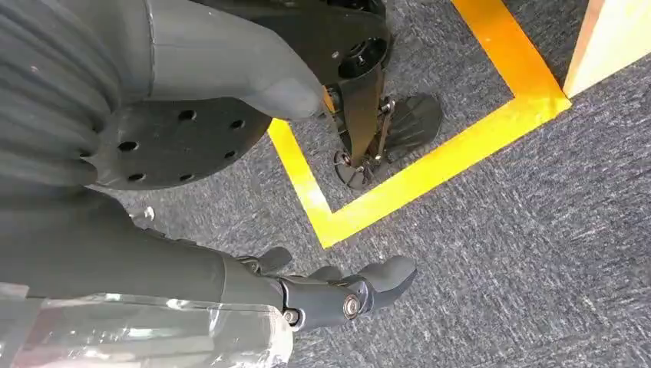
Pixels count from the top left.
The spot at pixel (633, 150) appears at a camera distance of 470 millimetres.
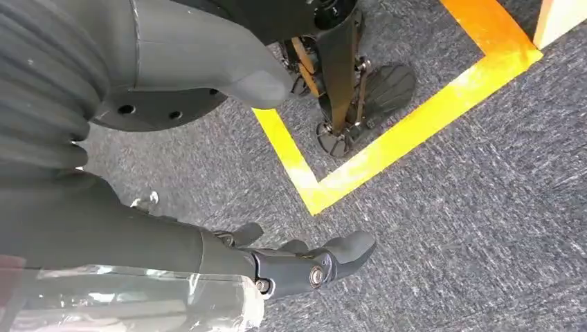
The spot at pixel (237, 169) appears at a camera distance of 838 millimetres.
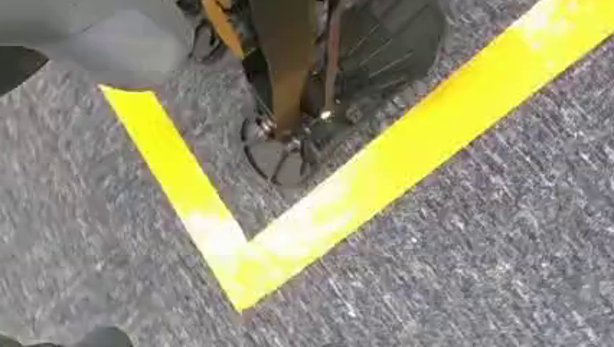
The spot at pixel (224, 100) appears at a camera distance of 717 millimetres.
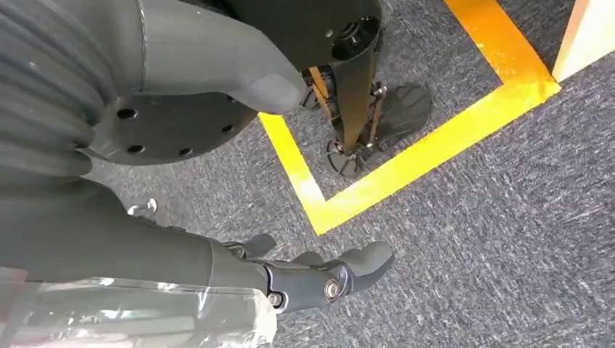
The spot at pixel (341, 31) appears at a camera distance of 281 millimetres.
